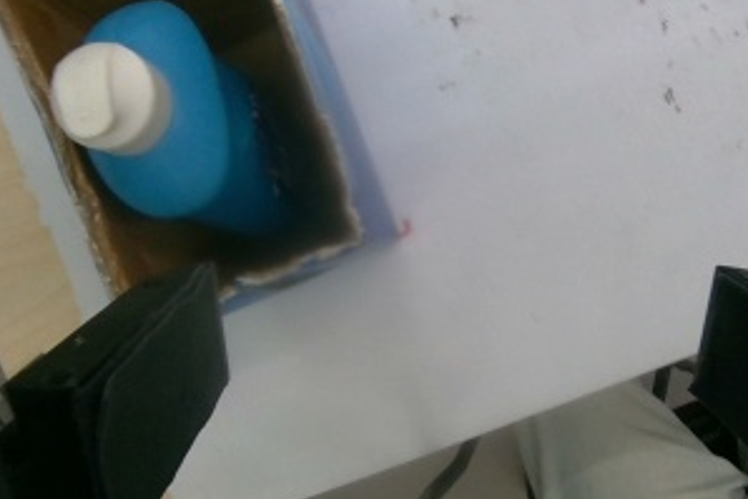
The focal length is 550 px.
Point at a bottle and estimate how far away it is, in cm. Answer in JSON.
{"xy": [154, 104], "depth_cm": 16.4}
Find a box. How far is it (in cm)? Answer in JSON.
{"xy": [48, 1], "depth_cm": 21.8}
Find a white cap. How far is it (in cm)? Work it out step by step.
Position in the image: (111, 104)
Endpoints: (112, 43), (112, 151)
Size in pixels = 151 - 43 = 108 px
Physical size ≈ 3.1 cm
Depth = focal length · physical size / size in pixels = 550 · 3.1 / 108 = 15.8 cm
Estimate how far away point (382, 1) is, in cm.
34.8
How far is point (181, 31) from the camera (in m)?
0.185
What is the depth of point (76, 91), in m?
0.154
